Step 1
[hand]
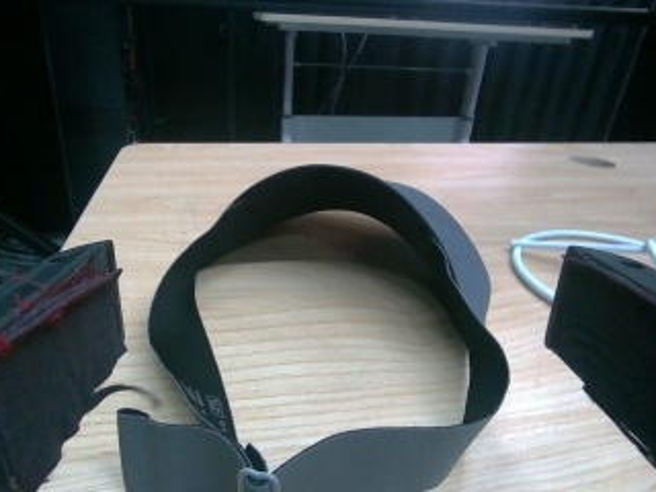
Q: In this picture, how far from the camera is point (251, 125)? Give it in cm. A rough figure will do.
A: 181 centimeters.
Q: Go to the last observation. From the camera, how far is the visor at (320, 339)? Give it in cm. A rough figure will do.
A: Approximately 22 centimeters.
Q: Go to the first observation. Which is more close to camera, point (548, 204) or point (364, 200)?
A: Point (364, 200) is the nearer one.
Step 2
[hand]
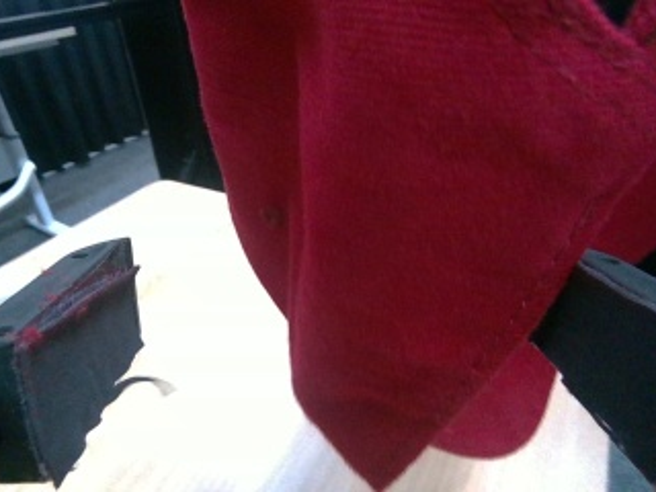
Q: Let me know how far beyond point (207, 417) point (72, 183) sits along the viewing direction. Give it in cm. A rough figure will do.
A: That's about 176 centimeters.
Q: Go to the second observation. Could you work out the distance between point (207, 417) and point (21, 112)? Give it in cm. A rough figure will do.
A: approx 218 centimeters
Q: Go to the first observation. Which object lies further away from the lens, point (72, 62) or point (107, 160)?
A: Point (107, 160) is further.
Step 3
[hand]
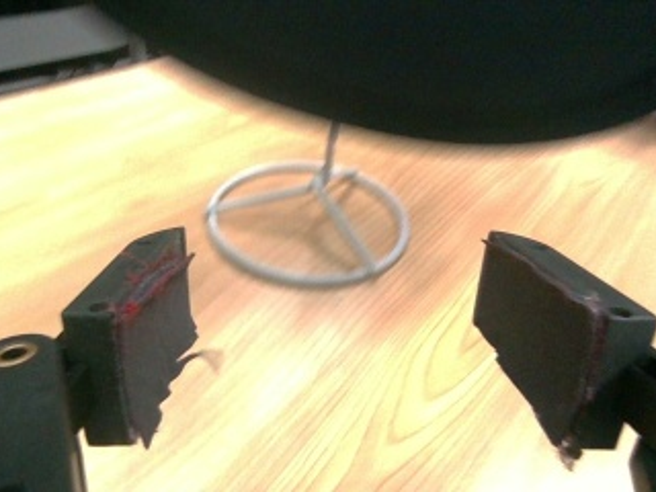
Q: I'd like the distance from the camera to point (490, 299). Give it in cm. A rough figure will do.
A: Maybe 10 centimeters.
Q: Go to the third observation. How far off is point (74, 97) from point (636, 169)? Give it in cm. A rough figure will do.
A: They're about 54 centimeters apart.
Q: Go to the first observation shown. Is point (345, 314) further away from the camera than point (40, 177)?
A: no
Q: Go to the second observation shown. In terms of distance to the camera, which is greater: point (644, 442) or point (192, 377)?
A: Point (192, 377) is further away.
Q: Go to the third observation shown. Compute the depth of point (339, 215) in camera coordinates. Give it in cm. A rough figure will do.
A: 32 centimeters.
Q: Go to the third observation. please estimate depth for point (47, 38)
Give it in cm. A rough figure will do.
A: 146 centimeters, roughly.
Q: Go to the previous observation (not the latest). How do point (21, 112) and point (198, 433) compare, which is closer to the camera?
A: Point (198, 433) is in front.
